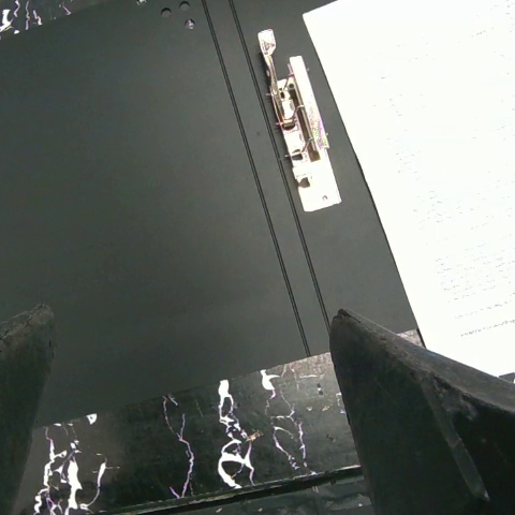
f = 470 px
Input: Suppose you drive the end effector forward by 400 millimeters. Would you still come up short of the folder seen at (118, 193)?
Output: no
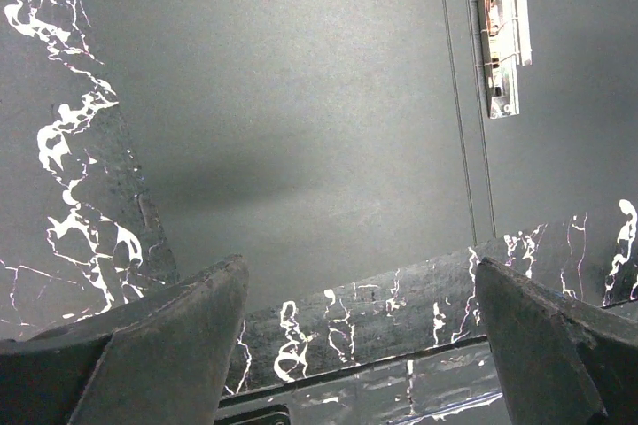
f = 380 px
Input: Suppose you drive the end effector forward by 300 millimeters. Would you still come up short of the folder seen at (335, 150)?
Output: no
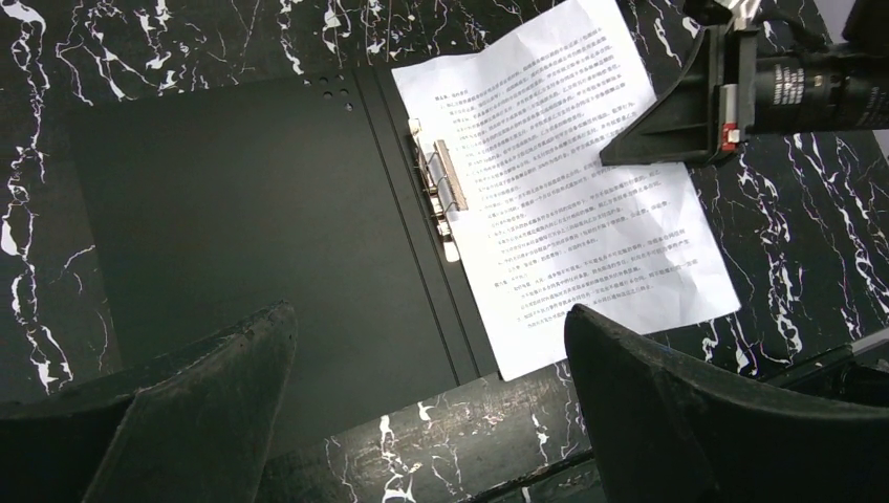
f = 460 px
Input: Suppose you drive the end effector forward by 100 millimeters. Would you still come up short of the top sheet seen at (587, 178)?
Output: yes
